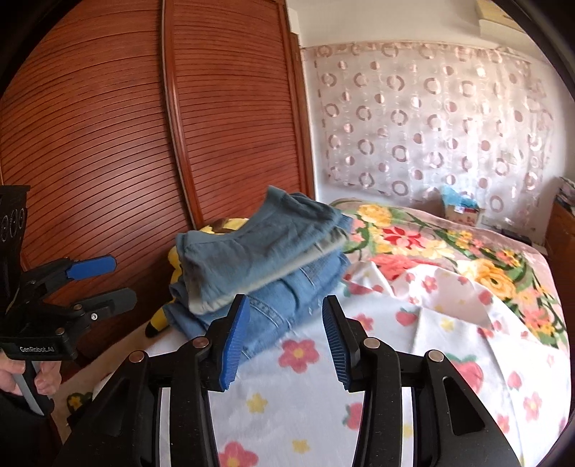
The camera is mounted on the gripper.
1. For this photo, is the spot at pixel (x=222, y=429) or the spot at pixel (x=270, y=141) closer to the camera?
The spot at pixel (x=222, y=429).
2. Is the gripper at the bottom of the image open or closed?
The gripper is open, with a clear gap between its two fingers.
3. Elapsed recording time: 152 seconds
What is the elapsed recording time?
The elapsed recording time is 152 seconds.
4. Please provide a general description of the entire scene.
The scene shows a bedroom with a bed covered in floral-patterned fabric, on which folded dark textiles are piled near a large reddish-brown slatted wooden wardrobe. A pale patterned curtain hangs along the far wall. Black gripper fingers extend into the foreground, and another black gripper device held by a hand is visible at the left.
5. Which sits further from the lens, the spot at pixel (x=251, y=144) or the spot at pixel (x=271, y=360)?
The spot at pixel (x=251, y=144).
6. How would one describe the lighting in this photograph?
Bright light from the window side.
